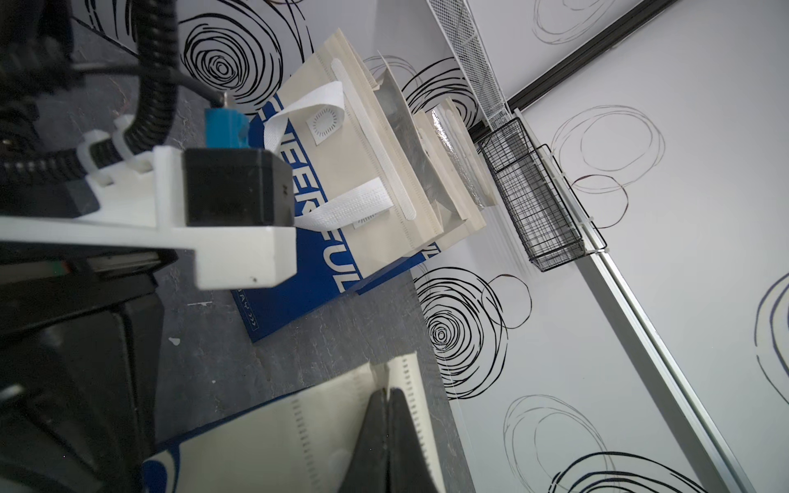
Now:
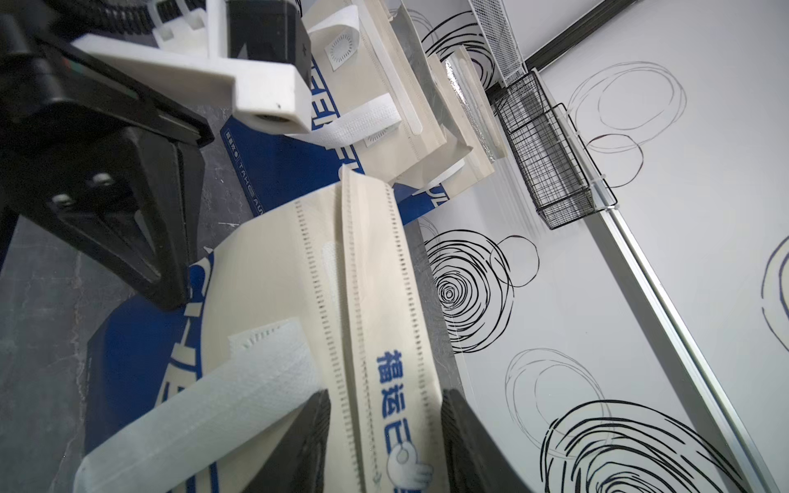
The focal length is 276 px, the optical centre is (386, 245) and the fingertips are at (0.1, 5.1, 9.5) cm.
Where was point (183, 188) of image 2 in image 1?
[132, 362]
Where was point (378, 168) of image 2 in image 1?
[368, 252]
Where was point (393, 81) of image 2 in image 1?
[381, 159]
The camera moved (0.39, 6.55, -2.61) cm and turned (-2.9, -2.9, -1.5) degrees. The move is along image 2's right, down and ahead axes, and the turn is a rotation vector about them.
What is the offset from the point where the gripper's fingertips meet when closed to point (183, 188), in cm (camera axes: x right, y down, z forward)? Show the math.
Match in image 1: (132, 362)
Lens distortion: small
Without the rotation = (132, 362) rotated by (2.9, 2.9, 1.5) degrees = (158, 335)
Shift in y = 335 - 188 = 147 px
Pixels from centre = 335 - 245 = 90 px
Depth = (focal length * move down - pixels from centre * move ahead) / shift = (276 * 6.55 - 90 * (-2.61)) / 147 = (1807.8 - (-234.9)) / 147 = 2042.7 / 147 = 13.9 cm
Right of the camera ~ -10.3 cm
Down from the camera ~ -2.7 cm
Offset = (right, down, depth) - fingertips = (-10.3, -2.7, 13.9) - (0.1, 5.1, 9.5) = (-10.4, -7.8, 4.4) cm
If I closed now, would that point be between the fingertips? no
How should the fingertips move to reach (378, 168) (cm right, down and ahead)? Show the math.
Match in image 1: (368, 252)
Lens distortion: small, but non-square pixels can throw off triangulation
Estimated depth ~ 27.6 cm
Right of the camera ~ -0.8 cm
Down from the camera ~ -7.2 cm
Offset = (right, down, depth) - fingertips = (-0.8, -7.2, 27.6) - (0.1, 5.1, 9.5) = (-0.9, -12.3, 18.1) cm
If I closed now, would that point be between the fingertips? no
